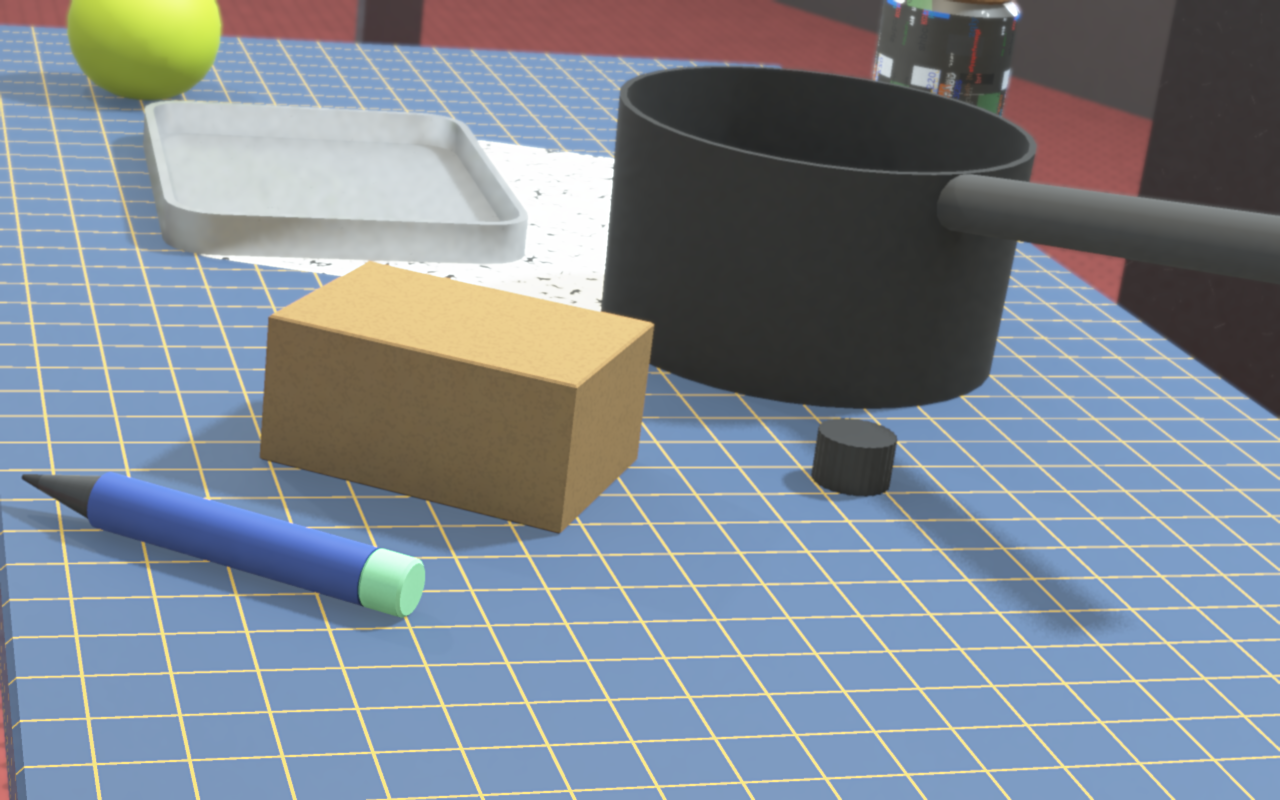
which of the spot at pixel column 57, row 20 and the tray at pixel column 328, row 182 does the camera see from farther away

The spot at pixel column 57, row 20 is further.

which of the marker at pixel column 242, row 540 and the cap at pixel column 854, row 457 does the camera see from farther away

The cap is further.

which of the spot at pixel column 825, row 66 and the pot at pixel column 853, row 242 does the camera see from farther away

The spot at pixel column 825, row 66 is further.

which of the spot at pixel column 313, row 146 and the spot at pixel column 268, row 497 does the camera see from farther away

The spot at pixel column 313, row 146 is further.

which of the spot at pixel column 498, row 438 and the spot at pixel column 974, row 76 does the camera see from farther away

The spot at pixel column 974, row 76 is further.

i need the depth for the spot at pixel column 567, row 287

Around 99.8 cm.

